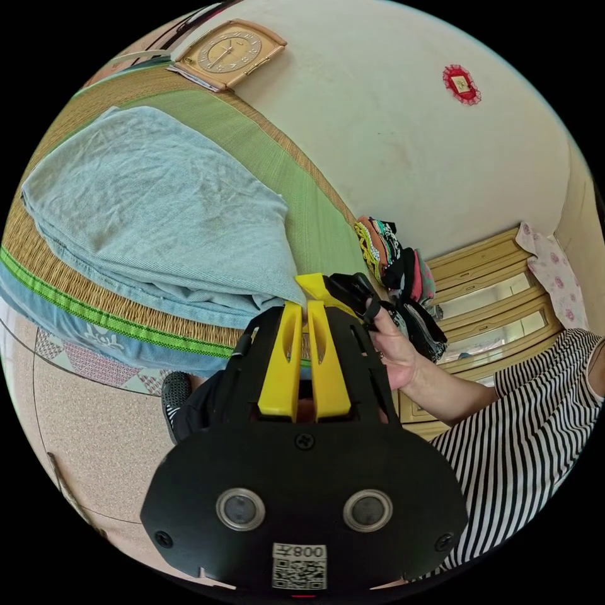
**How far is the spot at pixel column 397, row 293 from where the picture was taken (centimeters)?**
I'd estimate 130.5 cm.

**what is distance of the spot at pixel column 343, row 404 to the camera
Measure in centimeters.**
Depth: 6.3 cm.

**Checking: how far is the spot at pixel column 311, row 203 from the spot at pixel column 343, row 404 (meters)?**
About 0.789 m apart.

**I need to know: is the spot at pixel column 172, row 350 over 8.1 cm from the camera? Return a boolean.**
True

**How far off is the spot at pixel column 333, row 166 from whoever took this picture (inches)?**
Maybe 36.0 in.

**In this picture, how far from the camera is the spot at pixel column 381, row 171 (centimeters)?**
It's about 90.3 cm away.

